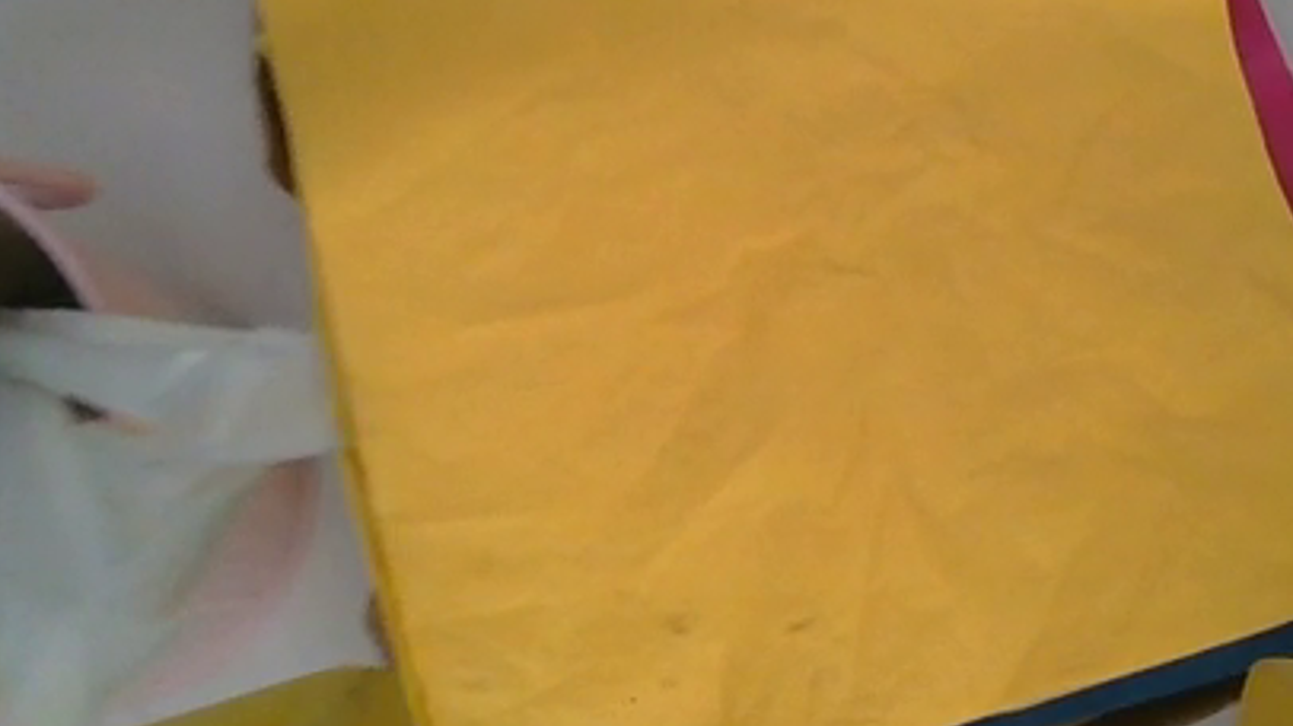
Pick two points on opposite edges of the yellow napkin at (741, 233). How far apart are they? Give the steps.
Physical span ≈ 19.8 cm
Edges: (337, 362), (1238, 75)
Span in pixels = √((1238 - 337)² + (362 - 75)²) = 946 px
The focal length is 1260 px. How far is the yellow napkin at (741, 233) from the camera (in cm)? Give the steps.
Distance = focal length · physical span / span in pixels = 1260 · 19.8 / 946 = 26.4 cm
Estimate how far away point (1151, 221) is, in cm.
26.5
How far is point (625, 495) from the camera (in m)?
0.24
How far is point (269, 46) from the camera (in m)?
0.24
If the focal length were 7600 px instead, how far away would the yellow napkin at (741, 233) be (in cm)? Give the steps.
Distance = focal length · physical span / span in pixels = 7600 · 19.8 / 946 = 159.1 cm
